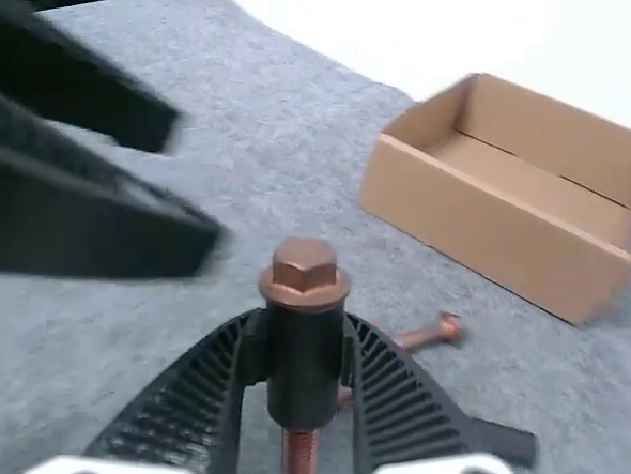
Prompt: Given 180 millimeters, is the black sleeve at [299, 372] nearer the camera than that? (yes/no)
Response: yes

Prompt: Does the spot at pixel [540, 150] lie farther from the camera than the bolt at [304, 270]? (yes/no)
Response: yes

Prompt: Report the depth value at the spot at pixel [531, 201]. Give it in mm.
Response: Approximately 424 millimeters.

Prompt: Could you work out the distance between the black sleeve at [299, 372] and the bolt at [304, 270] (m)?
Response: It comes to 0.029 meters.

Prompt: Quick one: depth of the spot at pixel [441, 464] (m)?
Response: Approximately 0.075 meters.

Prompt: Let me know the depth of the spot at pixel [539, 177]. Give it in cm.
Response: Around 45.3 centimeters.

